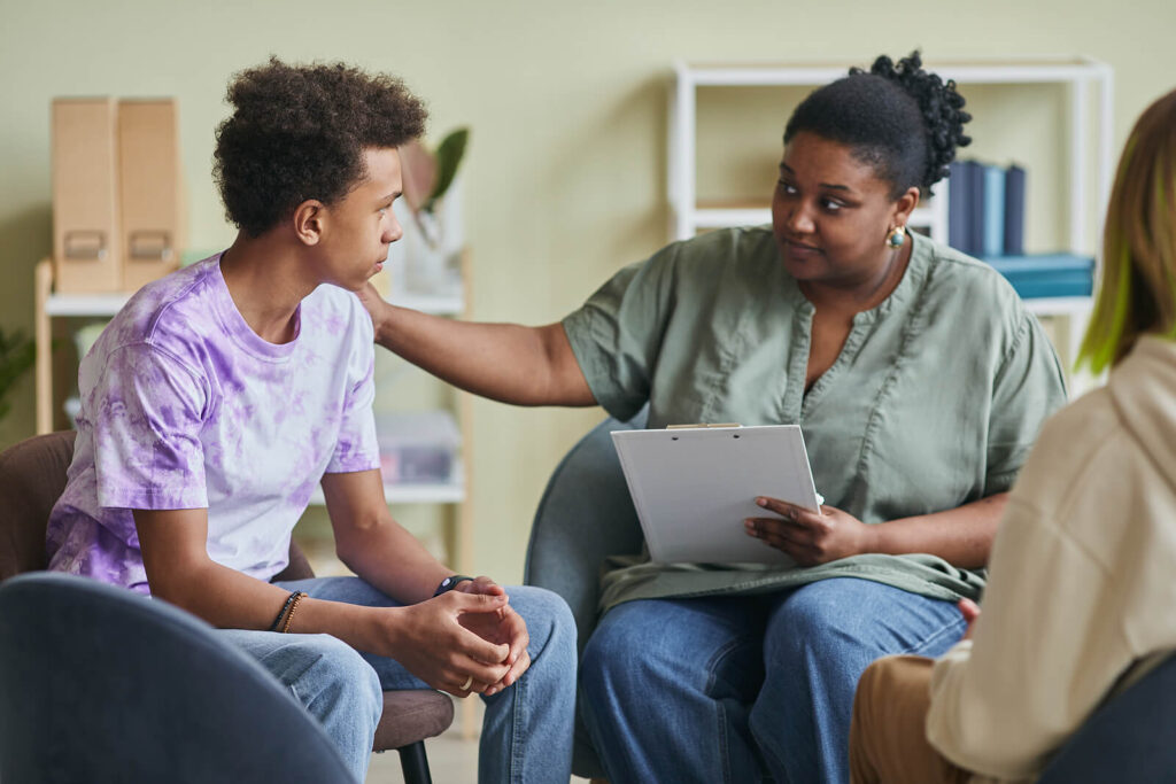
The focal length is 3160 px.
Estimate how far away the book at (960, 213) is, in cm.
526.1
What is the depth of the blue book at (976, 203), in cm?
525.9
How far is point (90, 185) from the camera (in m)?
5.037
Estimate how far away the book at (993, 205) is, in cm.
526.6
